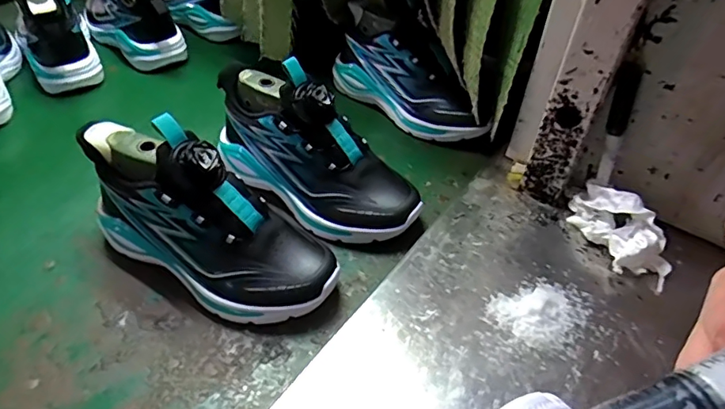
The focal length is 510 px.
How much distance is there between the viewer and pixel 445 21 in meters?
0.54

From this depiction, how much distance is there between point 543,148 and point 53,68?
1.936ft

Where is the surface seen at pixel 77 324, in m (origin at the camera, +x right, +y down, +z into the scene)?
(-0.233, 0.098, 0.417)

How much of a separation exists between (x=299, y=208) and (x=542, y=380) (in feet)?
0.86

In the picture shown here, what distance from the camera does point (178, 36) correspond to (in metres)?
0.70

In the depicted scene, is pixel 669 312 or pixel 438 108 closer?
pixel 669 312

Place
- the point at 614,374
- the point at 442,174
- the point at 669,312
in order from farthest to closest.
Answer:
the point at 442,174 → the point at 669,312 → the point at 614,374

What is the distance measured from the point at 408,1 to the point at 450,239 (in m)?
0.30

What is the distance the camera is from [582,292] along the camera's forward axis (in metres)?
0.42

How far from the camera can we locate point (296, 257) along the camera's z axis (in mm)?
419

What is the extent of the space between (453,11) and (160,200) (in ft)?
1.10

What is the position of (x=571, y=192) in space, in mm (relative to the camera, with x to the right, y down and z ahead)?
(207, -12, 505)

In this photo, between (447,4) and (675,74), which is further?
(447,4)

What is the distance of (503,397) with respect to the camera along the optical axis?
35.7cm

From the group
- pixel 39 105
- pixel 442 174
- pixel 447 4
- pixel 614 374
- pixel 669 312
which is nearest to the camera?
pixel 614 374

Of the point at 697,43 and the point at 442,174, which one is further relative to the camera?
the point at 442,174

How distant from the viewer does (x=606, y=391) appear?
35.9 centimetres

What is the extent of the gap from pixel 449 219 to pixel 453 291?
0.285 feet

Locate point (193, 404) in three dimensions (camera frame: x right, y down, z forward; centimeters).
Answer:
(-12.3, 14.6, 37.3)

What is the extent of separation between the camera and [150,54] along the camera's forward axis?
2.250 feet

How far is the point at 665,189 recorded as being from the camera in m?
0.47

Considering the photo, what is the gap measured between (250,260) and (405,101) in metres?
0.30

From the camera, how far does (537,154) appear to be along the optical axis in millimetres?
483
